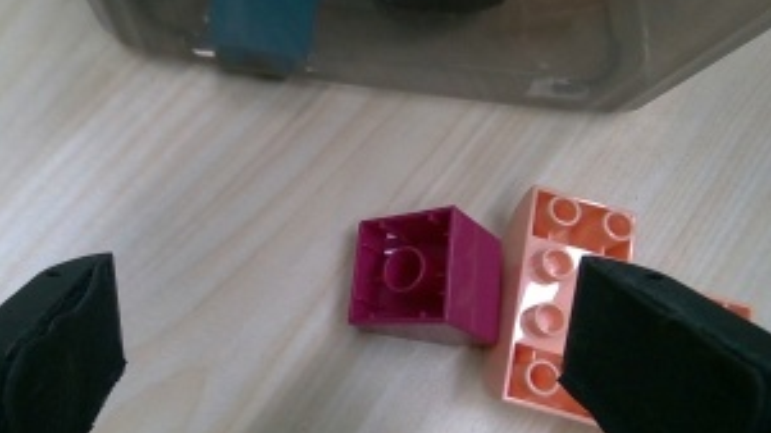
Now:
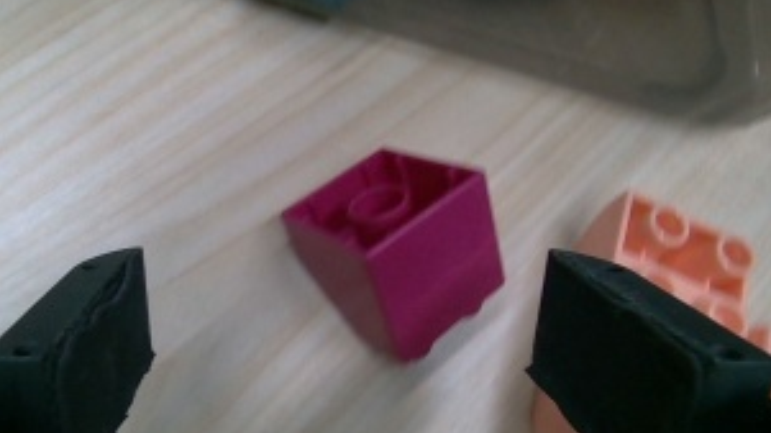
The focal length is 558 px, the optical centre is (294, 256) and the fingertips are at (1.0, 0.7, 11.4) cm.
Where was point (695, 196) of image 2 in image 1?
[602, 171]
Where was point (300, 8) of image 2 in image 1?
[261, 73]
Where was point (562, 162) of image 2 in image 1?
[489, 162]
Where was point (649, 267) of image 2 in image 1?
[552, 246]
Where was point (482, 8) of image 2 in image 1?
[410, 43]
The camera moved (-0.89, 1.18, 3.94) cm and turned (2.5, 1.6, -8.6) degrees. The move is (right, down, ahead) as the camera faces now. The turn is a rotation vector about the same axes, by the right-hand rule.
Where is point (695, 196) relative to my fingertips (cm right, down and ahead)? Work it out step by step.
Same point in image 1: (602, 171)
Lens distortion: small
Without the rotation = (602, 171) rotated by (-2.5, -1.6, 8.6) degrees = (588, 242)
Disparity in x = 588 - 695 = -107 px
Pixels from centre = 588 - 294 = 294 px
Depth = (focal length * move right - pixels from centre * move ahead) / disparity = (558 * (-0.89) - 294 * 3.94) / (-107) = (-496.62 - 1158.36) / (-107) = -1654.98 / (-107) = 15.5 cm
Right of the camera ≈ 11.3 cm
Down from the camera ≈ -1.7 cm
Offset = (right, down, depth) - fingertips = (11.3, -1.7, 15.5) - (1.0, 0.7, 11.4) = (10.3, -2.4, 4.1) cm
Is that point where the fingertips would close? no
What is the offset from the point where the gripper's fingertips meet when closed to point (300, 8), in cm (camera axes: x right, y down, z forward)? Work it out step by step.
Same point in image 1: (261, 73)
Lens distortion: small
Without the rotation = (261, 73) rotated by (-2.5, -1.6, 8.6) degrees = (272, 95)
Disparity in y = 95 - 8 = 87 px
Pixels from centre = 95 - 256 = -161 px
Depth = (focal length * move down - pixels from centre * move ahead) / disparity = (558 * 1.18 - (-161) * 3.94) / 87 = (658.44 - (-634.34)) / 87 = 1292.78 / 87 = 14.9 cm
Right of the camera = (x - centre x) * depth / focal length = (300 - 294) * 14.9 / 558 = 0.2 cm
Down from the camera = (y - centre y) * depth / focal length = (8 - 256) * 14.9 / 558 = -6.6 cm
Offset = (right, down, depth) - fingertips = (0.2, -6.6, 14.9) - (1.0, 0.7, 11.4) = (-0.8, -7.3, 3.5) cm
Is that point where the fingertips would close? no
